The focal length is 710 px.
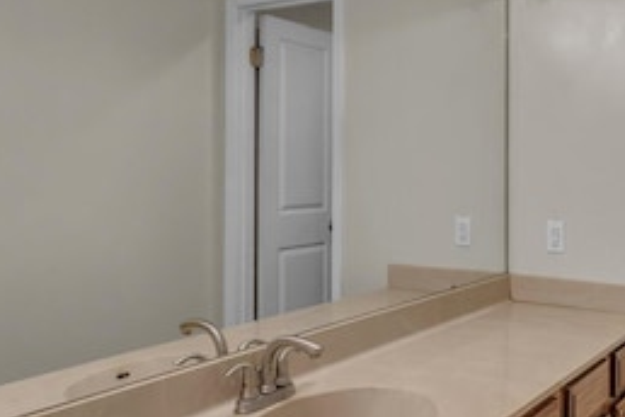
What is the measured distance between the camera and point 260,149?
1.79 metres

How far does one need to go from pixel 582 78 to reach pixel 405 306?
40.9 inches

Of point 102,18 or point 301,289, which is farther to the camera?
point 301,289

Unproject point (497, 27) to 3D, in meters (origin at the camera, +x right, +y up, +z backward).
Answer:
(0.69, 0.67, -2.54)

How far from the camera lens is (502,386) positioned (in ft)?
5.29

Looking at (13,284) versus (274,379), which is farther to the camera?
(274,379)

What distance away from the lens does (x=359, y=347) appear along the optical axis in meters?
1.94

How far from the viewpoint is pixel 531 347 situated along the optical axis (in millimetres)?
1931

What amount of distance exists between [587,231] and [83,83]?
5.62 ft

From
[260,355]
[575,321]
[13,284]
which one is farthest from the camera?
[575,321]

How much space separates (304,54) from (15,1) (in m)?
0.72

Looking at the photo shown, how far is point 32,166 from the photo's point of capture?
138cm

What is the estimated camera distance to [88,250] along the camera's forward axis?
148 centimetres

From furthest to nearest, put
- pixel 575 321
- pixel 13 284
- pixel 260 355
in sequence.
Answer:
pixel 575 321 > pixel 260 355 > pixel 13 284

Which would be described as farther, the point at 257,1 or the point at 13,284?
the point at 257,1

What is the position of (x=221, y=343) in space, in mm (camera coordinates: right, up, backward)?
(-179, -282, -1611)

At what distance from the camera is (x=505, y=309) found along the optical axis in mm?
2457

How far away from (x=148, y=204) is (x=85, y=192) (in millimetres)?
146

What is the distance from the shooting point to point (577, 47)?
2.38m

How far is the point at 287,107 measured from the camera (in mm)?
1841

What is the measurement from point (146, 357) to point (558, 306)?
59.0 inches

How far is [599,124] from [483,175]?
448 mm

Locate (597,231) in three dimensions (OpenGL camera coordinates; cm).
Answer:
(100, -8, -237)
